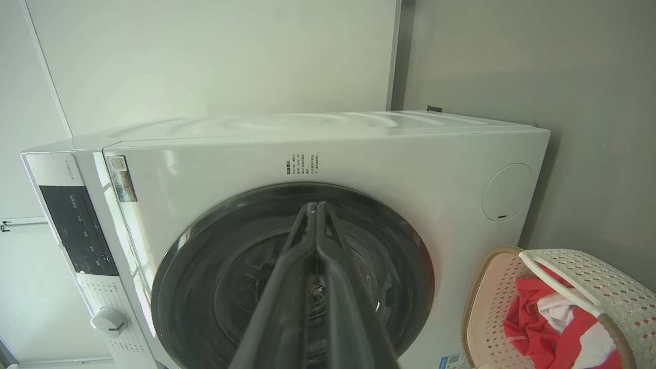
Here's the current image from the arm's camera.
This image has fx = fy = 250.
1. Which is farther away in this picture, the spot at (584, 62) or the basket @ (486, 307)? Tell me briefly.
The basket @ (486, 307), by depth.
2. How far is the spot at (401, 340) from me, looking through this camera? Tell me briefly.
0.509 meters.
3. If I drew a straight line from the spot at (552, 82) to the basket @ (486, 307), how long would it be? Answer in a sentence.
It's about 0.438 meters.
